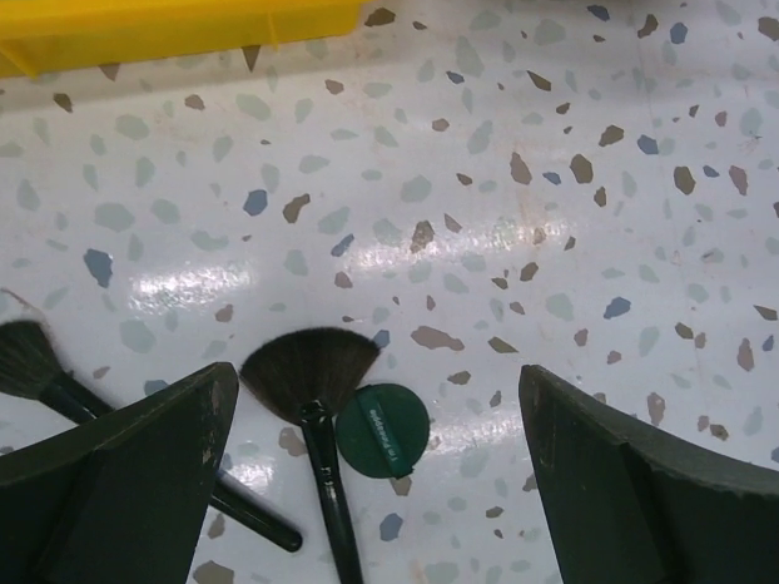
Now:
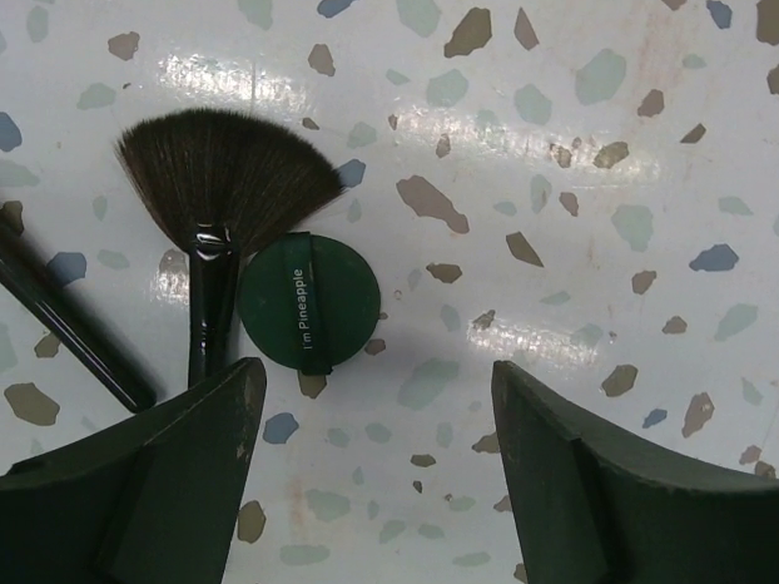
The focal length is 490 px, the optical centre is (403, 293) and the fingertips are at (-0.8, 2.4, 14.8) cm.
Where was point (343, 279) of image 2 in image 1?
[400, 406]
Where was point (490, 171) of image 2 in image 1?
[463, 307]
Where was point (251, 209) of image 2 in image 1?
[331, 383]
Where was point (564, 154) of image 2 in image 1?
[501, 281]
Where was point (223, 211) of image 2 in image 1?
[315, 390]
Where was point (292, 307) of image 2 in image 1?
[375, 436]
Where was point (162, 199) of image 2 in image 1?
[276, 396]
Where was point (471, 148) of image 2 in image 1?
[447, 298]
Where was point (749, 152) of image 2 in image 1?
[605, 241]
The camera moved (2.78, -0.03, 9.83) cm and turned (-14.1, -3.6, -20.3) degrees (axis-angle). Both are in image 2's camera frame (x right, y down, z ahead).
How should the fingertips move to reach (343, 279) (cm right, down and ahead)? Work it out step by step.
Same point in image 1: (400, 406)
Lens distortion: small
Without the rotation = (400, 406) rotated by (14.1, 3.6, 20.3) degrees = (413, 283)
Disparity in x = 413 − 343 = 70 px
Pixels from centre = 413 − 403 = 10 px
Depth = (focal length × move right − pixels from centre × move ahead) ÷ disparity = (490 × 2.78 − 10 × 9.83) ÷ 70 = (1362.2 − 98.3) ÷ 70 = 1263.9 ÷ 70 = 18.1 cm
Right of the camera = (x − centre x) × depth ÷ focal length = (343 − 403) × 18.1 ÷ 490 = -2.2 cm
Down from the camera = (y − centre y) × depth ÷ focal length = (279 − 293) × 18.1 ÷ 490 = -0.5 cm
Offset = (right, down, depth) − fingertips = (-2.2, -0.5, 18.1) − (-0.8, 2.4, 14.8) = (-1.4, -2.9, 3.3) cm
Between the fingers? no
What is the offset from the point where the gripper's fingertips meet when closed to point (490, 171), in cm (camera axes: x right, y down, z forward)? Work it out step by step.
Same point in image 1: (463, 307)
Lens distortion: small
Without the rotation = (463, 307) rotated by (14.1, 3.6, 20.3) degrees = (508, 213)
Disparity in y = 213 − 171 = 42 px
Pixels from centre = 213 − 293 = -80 px
Depth = (focal length × move down − pixels from centre × move ahead) ÷ disparity = (490 × (-0.03) − (-80) × 9.83) ÷ 42 = (-14.7 − (-786.4)) ÷ 42 = 771.7 ÷ 42 = 18.4 cm
Right of the camera = (x − centre x) × depth ÷ focal length = (490 − 403) × 18.4 ÷ 490 = 3.3 cm
Down from the camera = (y − centre y) × depth ÷ focal length = (171 − 293) × 18.4 ÷ 490 = -4.6 cm
Offset = (right, down, depth) − fingertips = (3.3, -4.6, 18.4) − (-0.8, 2.4, 14.8) = (4.1, -7.0, 3.6) cm
Between the fingers? no
